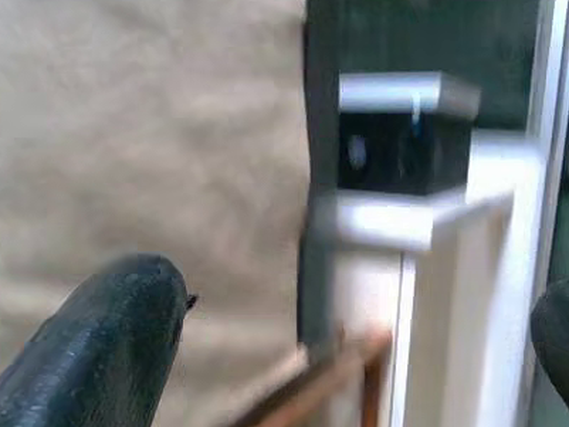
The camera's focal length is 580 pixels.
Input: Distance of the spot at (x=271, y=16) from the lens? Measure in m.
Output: 0.472 meters
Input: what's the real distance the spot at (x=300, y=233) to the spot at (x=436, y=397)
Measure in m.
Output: 0.486 meters
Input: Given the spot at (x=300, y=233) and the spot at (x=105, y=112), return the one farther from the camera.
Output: the spot at (x=300, y=233)
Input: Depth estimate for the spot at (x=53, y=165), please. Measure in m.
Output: 0.317 meters
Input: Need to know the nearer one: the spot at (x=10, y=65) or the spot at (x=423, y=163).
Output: the spot at (x=10, y=65)
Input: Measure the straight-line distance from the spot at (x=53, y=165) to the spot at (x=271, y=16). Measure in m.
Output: 0.233 meters
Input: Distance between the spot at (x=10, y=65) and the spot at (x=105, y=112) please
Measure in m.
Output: 0.057 meters
